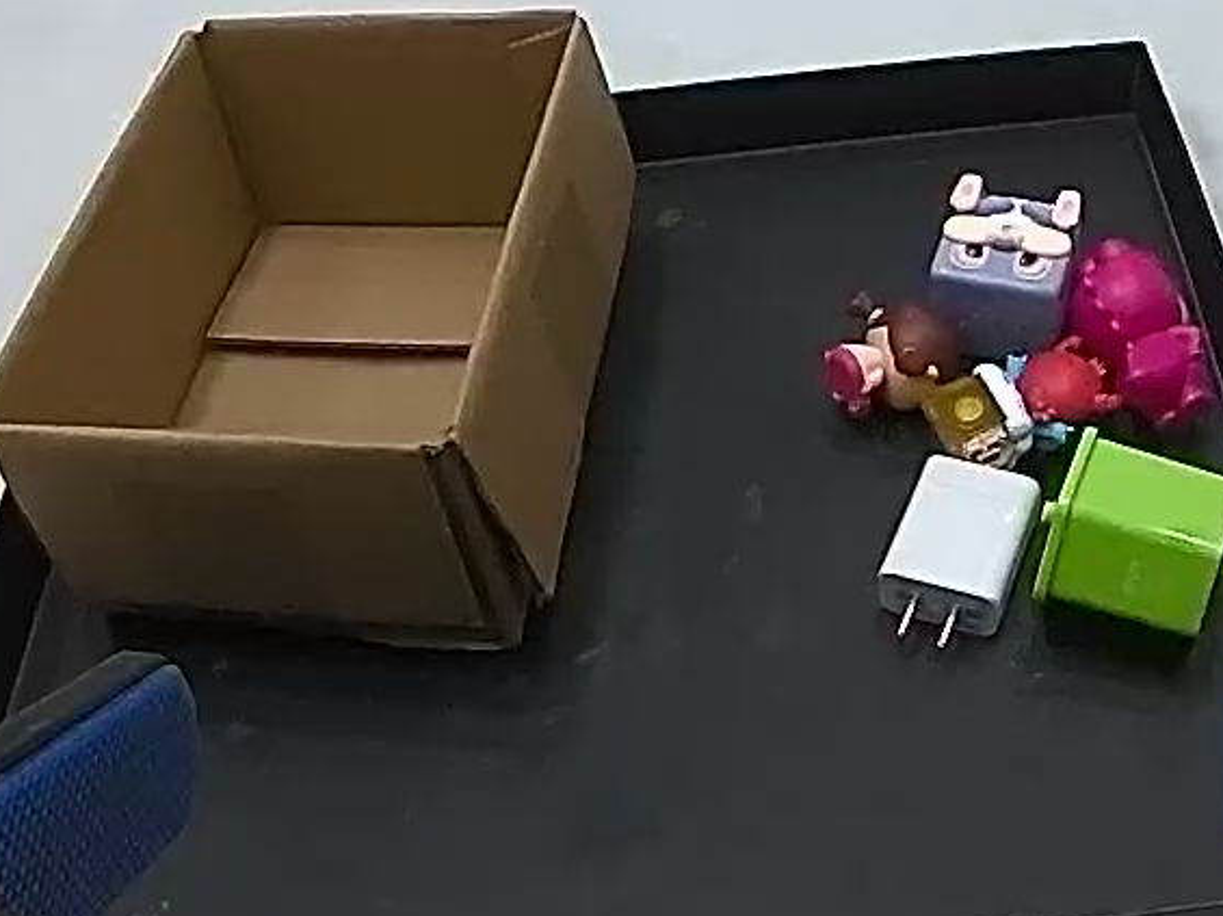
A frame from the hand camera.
Looking through the camera, how would the black tray at <717, 780> have to move, left/right, up/down and forward/back, to end up at the purple cube toy at <1005, 252>? 9.4 cm to the right / 14.8 cm up / 8.6 cm forward.
With fingers that open to 2 cm, is the purple cube toy at <1005, 252> too wide for the gripper to close around it? (yes/no) Yes.
Getting the white charger at <968, 516> to the cardboard box at <295, 369> means moving it which way on screen, right or left? Left.
The black tray at <717, 780> stays where it is. Does the white charger at <968, 516> need to move up or down in the image to get there? Down.
To get the cardboard box at <295, 369> to the black tray at <717, 780>, which way does it have to go in the frame: down or up? Down.
